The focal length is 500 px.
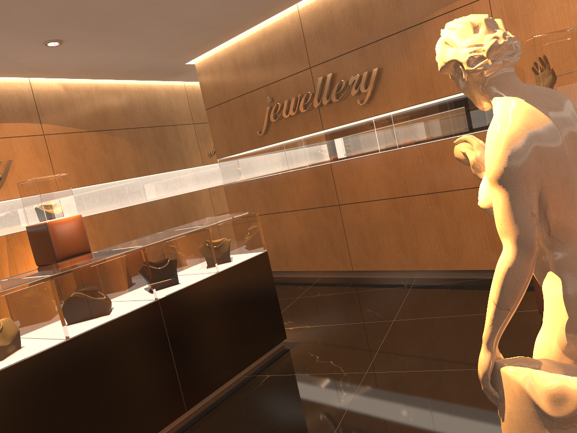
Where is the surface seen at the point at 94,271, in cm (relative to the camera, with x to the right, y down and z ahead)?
(-115, 33, 297)

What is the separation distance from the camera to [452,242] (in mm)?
5141

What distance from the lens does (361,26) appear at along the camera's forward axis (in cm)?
531

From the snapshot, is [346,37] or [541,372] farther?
[346,37]

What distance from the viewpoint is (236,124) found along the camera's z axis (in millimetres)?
7017

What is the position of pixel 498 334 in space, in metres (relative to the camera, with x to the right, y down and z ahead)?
(0.54, 0.30, 1.30)

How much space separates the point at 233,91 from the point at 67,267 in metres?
4.48

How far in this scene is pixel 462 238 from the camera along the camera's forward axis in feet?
16.6

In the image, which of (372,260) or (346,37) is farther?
(372,260)

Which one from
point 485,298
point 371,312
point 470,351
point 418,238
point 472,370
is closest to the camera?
point 472,370

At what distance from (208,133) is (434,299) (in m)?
5.62

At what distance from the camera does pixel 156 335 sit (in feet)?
10.7

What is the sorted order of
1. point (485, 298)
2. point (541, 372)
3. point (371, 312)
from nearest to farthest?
1. point (541, 372)
2. point (485, 298)
3. point (371, 312)

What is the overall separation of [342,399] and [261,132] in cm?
427

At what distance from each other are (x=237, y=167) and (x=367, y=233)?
2.33m

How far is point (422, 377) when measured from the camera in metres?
3.26

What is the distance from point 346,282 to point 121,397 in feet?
11.5

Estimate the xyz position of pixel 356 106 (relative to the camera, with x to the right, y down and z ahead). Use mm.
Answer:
(764, -1230, 5577)

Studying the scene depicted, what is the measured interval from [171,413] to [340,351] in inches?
54.9

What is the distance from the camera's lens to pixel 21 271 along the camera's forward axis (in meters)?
6.04

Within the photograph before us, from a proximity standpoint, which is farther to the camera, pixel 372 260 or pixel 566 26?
pixel 372 260

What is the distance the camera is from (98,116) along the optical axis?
720 centimetres

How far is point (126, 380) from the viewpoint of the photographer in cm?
304
